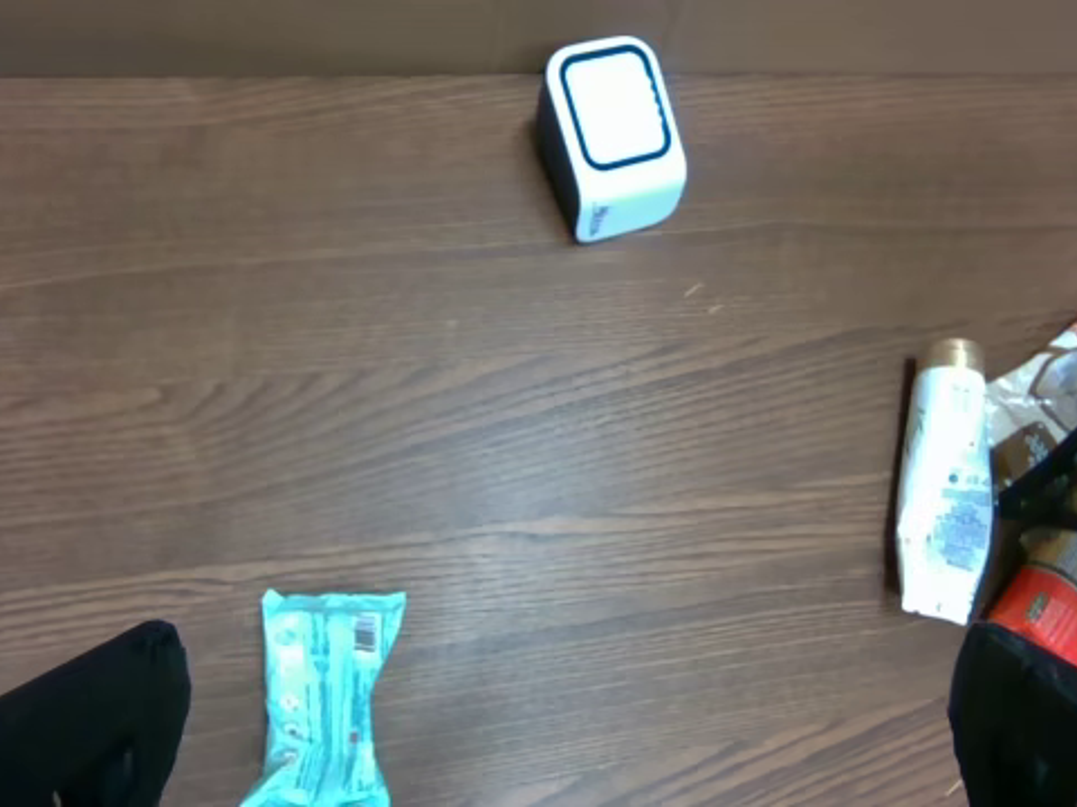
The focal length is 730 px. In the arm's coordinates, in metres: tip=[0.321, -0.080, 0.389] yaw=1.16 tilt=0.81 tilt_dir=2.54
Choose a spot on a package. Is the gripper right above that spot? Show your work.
Package: at (333, 631)
Going straight down, the gripper lands at: (431, 657)
Error right in the picture ≈ -0.060 m
Error up in the picture ≈ 0.014 m
Picture right, in the arm's axes = (cos(yaw), sin(yaw)) = (cos(1.16), sin(1.16)) = (0.399, 0.917)
Picture up, in the arm's axes = (-sin(yaw), cos(yaw)) = (-0.917, 0.399)
Move = error right × picture right + error up × picture up = -0.060 × (0.399, 0.917) + 0.014 × (-0.917, 0.399) = (-0.037, -0.049) m
New position = tip + move = (0.321, -0.080) + (-0.037, -0.049) = (0.284, -0.129) m
Length of the move = √((-0.037)² + (-0.049)²) = 0.061 m
Lined up (within 0.02 m)? 0.061 ≥ 0.02, so no
